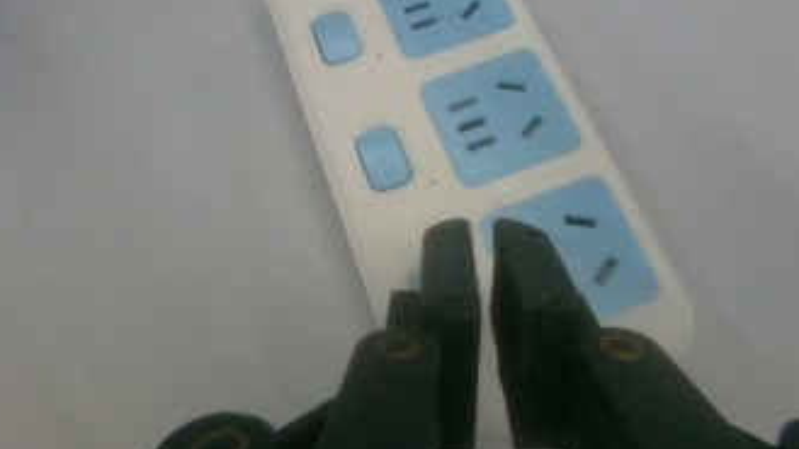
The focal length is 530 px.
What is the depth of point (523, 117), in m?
0.14
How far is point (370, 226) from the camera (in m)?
0.13
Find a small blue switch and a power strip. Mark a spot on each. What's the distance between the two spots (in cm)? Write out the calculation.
Small blue switch: pixel (380, 146), depth ~ 14.0 cm
Power strip: pixel (457, 137), depth ~ 14.0 cm
Difference across the image ~ 2.1 cm
Depth difference = 14.0 - 14.0 = 0.0 cm
Distance = sqrt(difference across the image**2 + depth difference**2) = sqrt(2.1**2 + 0.0**2) = 2.1 cm
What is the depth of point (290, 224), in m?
0.17
